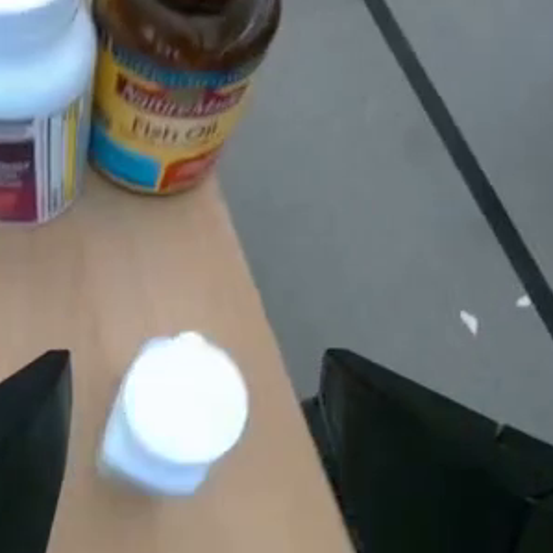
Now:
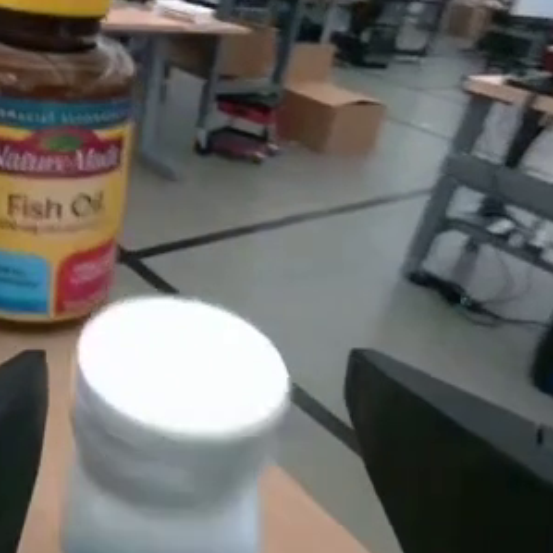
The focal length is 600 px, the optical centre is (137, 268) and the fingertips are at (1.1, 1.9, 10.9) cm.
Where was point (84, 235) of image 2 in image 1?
[192, 148]
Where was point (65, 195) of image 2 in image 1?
[182, 126]
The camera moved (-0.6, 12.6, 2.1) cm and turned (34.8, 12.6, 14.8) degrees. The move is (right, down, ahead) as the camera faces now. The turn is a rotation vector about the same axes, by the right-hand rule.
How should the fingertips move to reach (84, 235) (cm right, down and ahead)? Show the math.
In image 1: (192, 148)
Lens distortion: small
Without the rotation = (192, 148) rotated by (-34.8, -12.6, -14.8) degrees = (72, 534)
Shift in y = 534 - 235 = 299 px
Pixels from centre = 534 - 268 = 266 px
Depth = (focal length * move down - pixels from centre * move ahead) / shift = (600 * 12.6 - 266 * 2.1) / 299 = (7560 - 558.6) / 299 = 7001.4 / 299 = 23.4 cm
Right of the camera = (x - centre x) * depth / focal length = (84 - 137) * 23.4 / 600 = -2.1 cm
Down from the camera = (y - centre y) * depth / focal length = (235 - 268) * 23.4 / 600 = -1.3 cm
From the fingertips = (right, down, depth) - fingertips = (-2.1, -1.3, 23.4) - (1.1, 1.9, 10.9) = (-3.2, -3.2, 12.5) cm
Between the fingers? no
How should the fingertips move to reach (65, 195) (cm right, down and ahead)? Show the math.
In image 1: (182, 126)
Lens distortion: small
Without the rotation = (182, 126) rotated by (-34.8, -12.6, -14.8) degrees = (56, 513)
Shift in y = 513 - 195 = 318 px
Pixels from centre = 513 - 268 = 245 px
Depth = (focal length * move down - pixels from centre * move ahead) / shift = (600 * 12.6 - 245 * 2.1) / 318 = (7560 - 514.5) / 318 = 7045.5 / 318 = 22.2 cm
Right of the camera = (x - centre x) * depth / focal length = (65 - 137) * 22.2 / 600 = -2.7 cm
Down from the camera = (y - centre y) * depth / focal length = (195 - 268) * 22.2 / 600 = -2.7 cm
From the fingertips = (right, down, depth) - fingertips = (-2.7, -2.7, 22.2) - (1.1, 1.9, 10.9) = (-3.8, -4.6, 11.3) cm
Between the fingers? no
